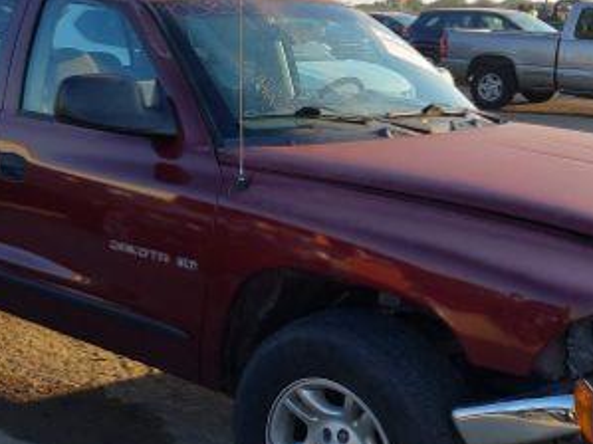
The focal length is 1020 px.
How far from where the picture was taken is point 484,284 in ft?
9.01

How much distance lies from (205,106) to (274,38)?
2.00ft

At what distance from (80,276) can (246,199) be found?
0.88 m

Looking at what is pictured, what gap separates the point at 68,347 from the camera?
5.16 meters

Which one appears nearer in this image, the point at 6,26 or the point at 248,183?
the point at 248,183

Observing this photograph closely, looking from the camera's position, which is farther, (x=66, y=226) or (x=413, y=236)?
(x=66, y=226)

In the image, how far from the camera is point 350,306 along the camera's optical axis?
3.27 m

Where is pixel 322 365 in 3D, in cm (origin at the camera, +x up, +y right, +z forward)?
(-42, 8, 301)

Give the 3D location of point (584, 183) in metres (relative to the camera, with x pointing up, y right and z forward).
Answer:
(0.12, 0.89, 3.19)

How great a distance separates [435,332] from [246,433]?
0.68m

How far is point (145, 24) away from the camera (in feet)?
12.0

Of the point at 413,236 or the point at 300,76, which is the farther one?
the point at 300,76

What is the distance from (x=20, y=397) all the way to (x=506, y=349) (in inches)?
101

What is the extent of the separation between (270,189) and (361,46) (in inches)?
50.5

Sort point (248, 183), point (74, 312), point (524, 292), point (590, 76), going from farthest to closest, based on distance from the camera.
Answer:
point (590, 76)
point (74, 312)
point (248, 183)
point (524, 292)

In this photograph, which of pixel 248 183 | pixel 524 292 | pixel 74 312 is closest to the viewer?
pixel 524 292

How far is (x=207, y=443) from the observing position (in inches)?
161

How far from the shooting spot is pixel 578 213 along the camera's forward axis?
2880 mm

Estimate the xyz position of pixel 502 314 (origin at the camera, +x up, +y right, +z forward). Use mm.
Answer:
(-244, 545, 2714)

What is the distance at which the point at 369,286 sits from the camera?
9.74 ft

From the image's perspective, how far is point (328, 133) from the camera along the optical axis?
11.6 feet

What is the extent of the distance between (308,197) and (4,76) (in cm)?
164

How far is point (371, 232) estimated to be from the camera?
2968 mm
